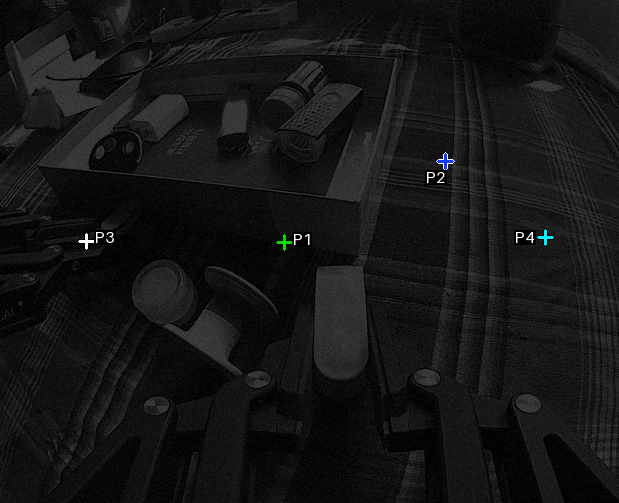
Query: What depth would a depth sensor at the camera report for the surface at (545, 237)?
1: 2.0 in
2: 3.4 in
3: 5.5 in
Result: 3
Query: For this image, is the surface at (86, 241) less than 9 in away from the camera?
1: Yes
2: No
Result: 1
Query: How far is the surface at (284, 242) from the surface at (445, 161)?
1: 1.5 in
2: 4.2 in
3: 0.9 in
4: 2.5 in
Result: 2
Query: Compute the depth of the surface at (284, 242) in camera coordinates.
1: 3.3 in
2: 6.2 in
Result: 2
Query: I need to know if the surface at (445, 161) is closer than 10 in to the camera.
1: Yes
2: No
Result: 1
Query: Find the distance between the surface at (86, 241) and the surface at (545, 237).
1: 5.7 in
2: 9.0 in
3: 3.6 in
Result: 2
